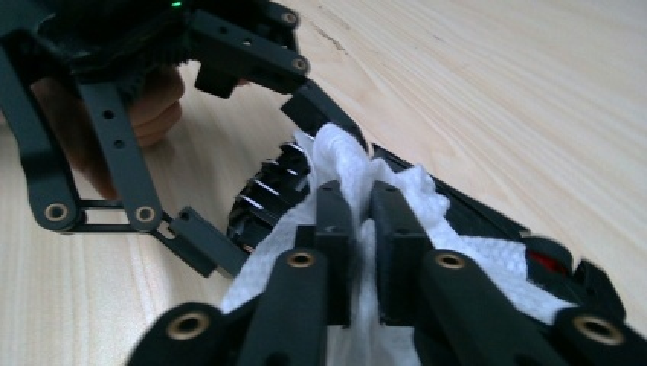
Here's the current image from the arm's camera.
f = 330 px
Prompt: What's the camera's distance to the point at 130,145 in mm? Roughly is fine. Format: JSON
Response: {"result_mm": 105}

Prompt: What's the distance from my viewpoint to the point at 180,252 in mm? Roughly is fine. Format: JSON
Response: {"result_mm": 113}

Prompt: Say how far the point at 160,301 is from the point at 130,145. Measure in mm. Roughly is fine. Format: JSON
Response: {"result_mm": 73}

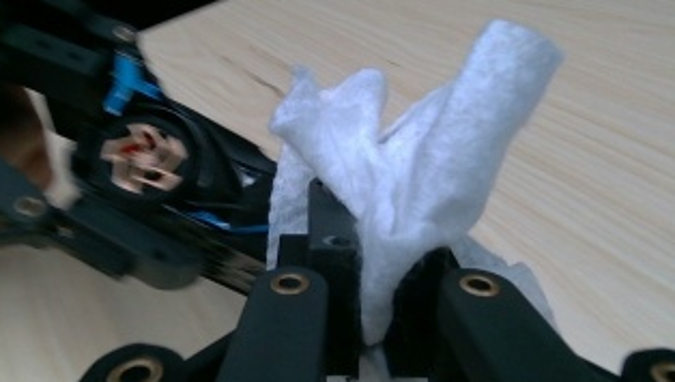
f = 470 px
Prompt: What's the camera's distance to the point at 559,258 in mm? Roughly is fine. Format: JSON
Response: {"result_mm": 208}

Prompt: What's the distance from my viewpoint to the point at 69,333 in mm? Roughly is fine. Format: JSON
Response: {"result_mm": 201}

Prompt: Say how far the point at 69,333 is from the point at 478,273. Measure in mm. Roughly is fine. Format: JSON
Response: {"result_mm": 196}

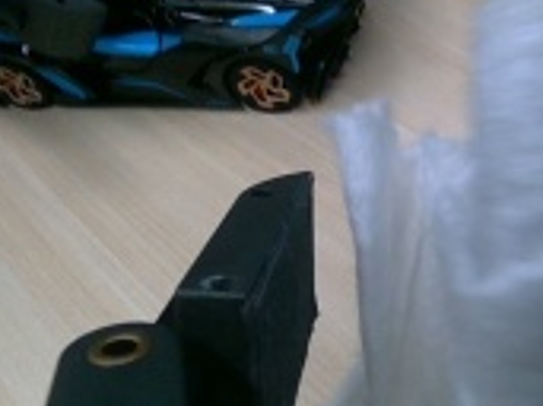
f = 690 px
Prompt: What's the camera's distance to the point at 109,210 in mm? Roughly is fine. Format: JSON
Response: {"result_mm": 215}

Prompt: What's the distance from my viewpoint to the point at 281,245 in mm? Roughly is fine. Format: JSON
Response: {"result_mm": 85}

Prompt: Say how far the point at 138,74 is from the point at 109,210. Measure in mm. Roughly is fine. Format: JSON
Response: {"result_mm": 44}

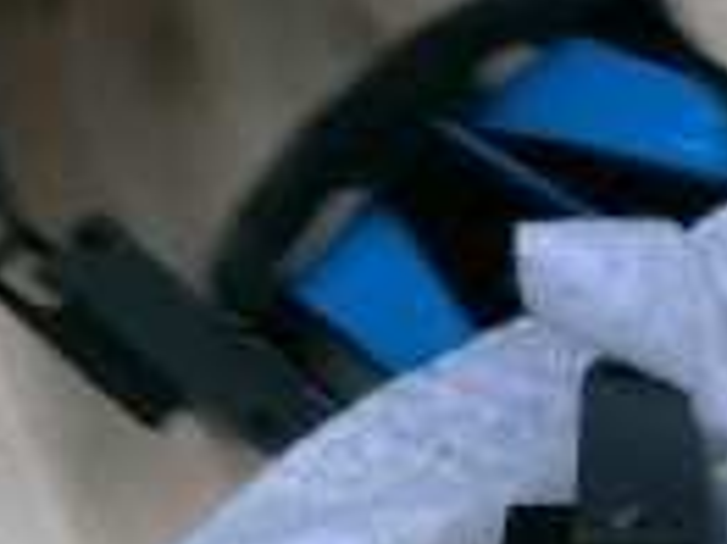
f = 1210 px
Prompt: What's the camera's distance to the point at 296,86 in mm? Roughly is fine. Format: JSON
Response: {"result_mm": 203}

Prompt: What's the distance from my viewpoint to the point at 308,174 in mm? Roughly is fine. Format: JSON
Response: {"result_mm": 147}

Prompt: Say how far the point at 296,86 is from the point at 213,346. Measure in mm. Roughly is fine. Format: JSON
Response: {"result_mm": 76}

